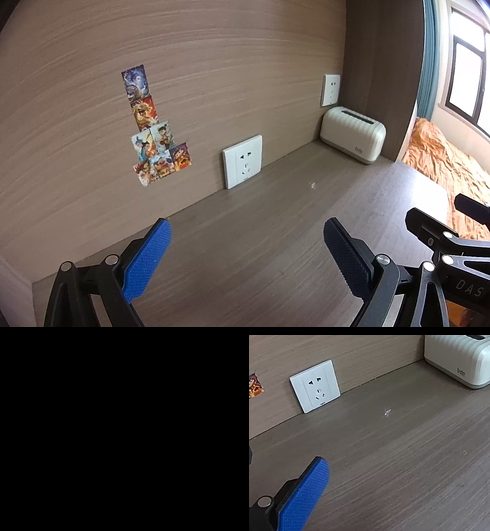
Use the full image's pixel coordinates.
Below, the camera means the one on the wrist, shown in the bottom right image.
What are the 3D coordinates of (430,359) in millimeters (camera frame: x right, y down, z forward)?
(134, -164, 420)

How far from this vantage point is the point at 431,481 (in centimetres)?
25.9

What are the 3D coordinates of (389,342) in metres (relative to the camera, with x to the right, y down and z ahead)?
(0.038, -0.185, 0.386)

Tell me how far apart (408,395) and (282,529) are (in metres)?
0.349

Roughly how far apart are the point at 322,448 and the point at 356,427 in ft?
0.221

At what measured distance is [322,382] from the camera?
36.6cm

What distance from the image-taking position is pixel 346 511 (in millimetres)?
253

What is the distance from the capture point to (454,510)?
22.6cm

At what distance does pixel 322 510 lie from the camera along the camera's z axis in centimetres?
25.8

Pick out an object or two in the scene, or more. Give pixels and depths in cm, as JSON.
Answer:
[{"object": "small white scrap", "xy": [387, 413], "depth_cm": 35.9}, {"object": "worktop", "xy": [411, 500], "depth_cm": 24.8}]

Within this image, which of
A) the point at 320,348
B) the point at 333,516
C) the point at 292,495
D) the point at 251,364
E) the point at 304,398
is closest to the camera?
the point at 292,495

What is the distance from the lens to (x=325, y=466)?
0.112m

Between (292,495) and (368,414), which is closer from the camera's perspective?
(292,495)

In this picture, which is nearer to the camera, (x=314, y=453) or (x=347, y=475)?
(x=347, y=475)

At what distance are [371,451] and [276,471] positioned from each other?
0.163m

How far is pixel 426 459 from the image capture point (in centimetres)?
28.3

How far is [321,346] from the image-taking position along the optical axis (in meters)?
0.327

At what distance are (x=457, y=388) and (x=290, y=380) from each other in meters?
0.319
